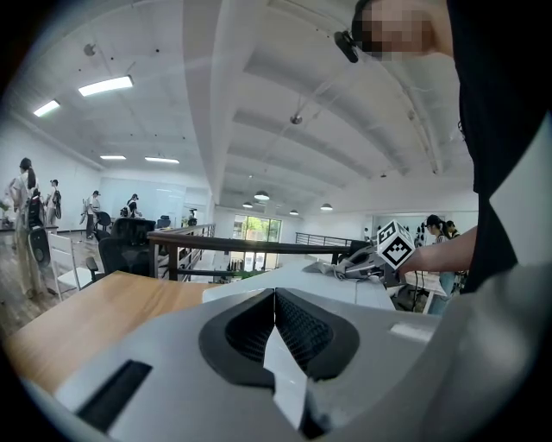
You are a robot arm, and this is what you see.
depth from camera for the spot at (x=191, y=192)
4.47m

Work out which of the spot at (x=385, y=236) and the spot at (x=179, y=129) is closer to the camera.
The spot at (x=385, y=236)

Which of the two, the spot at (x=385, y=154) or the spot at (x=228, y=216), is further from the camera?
The spot at (x=228, y=216)

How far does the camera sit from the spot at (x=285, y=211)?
6.15m

